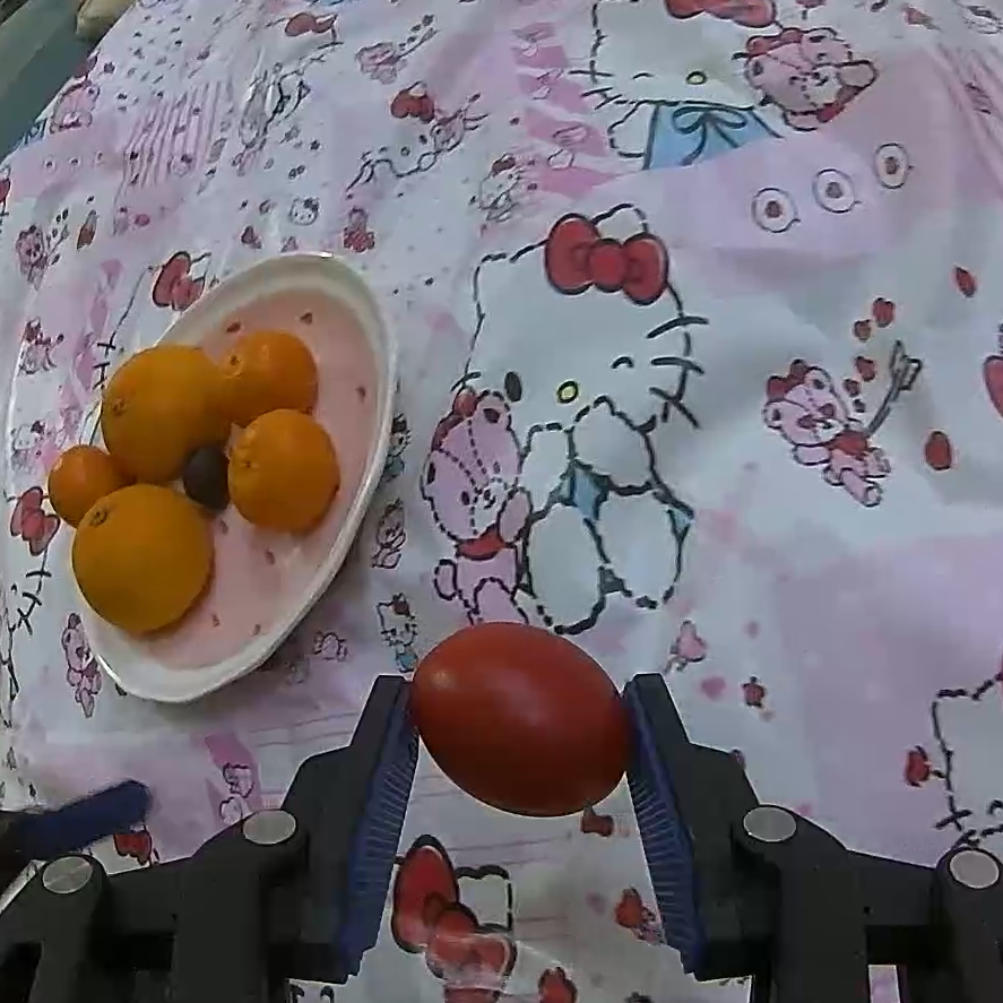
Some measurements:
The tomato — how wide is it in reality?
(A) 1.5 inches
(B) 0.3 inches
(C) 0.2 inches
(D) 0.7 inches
A

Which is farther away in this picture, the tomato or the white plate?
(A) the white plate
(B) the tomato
A

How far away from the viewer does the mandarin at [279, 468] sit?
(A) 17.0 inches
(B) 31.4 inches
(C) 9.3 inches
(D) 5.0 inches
C

